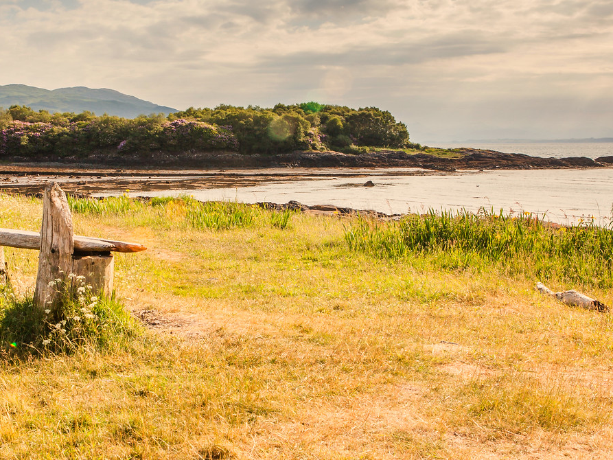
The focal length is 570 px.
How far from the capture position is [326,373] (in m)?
4.72

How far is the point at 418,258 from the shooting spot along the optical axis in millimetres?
10695

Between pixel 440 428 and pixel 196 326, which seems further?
pixel 196 326

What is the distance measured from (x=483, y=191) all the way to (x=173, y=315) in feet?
106

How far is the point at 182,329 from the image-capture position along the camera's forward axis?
5627mm

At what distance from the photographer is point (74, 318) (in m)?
4.68

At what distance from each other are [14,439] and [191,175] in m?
44.6

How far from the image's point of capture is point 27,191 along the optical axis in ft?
92.1

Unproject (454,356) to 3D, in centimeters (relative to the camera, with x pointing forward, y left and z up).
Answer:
(543, -131, -115)

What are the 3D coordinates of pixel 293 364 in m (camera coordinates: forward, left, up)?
(4.84, 0.12, -1.14)

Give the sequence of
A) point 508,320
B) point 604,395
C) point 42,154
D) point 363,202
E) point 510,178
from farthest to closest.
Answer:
1. point 42,154
2. point 510,178
3. point 363,202
4. point 508,320
5. point 604,395

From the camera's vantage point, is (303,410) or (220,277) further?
(220,277)

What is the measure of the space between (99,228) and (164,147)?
188 ft

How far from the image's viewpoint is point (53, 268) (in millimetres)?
4733

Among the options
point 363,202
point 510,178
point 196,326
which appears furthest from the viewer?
point 510,178

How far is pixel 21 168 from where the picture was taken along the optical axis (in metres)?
48.8

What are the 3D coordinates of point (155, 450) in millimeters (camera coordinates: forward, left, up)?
(3319, 908, -1326)

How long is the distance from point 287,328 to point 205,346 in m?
1.10

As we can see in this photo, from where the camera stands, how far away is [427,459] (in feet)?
11.5

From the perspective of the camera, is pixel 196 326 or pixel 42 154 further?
pixel 42 154

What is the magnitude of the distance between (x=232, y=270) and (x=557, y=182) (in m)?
41.0

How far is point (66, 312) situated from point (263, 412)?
1996mm

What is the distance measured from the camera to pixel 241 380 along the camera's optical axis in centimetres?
436
